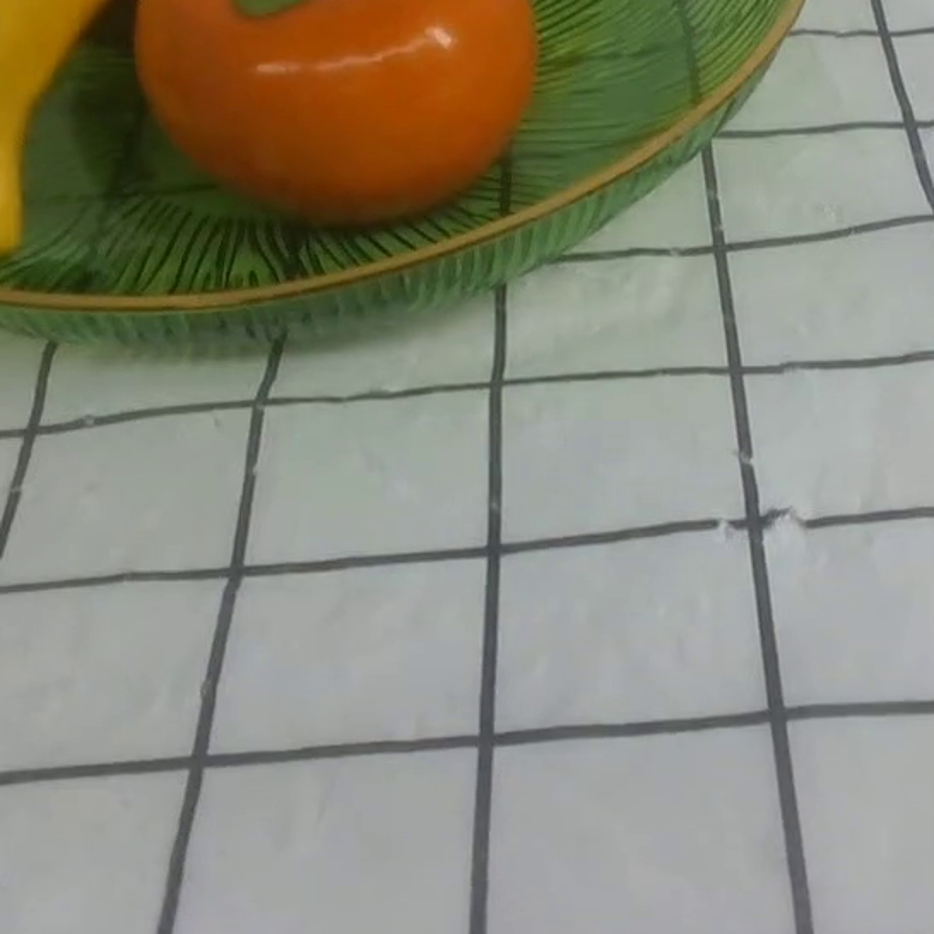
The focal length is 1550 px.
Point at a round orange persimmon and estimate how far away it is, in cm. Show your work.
Position in the image: (337, 45)
Endpoints: (138, 69), (536, 59)
Size in pixels = √((536 - 138)² + (69 - 59)²) = 398 px
Actual size ≈ 8.7 cm
Distance = focal length × actual size / size in pixels = 1550 × 8.7 / 398 = 33.9 cm
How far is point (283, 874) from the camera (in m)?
0.241
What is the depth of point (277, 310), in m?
0.298
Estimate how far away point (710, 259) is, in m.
0.336
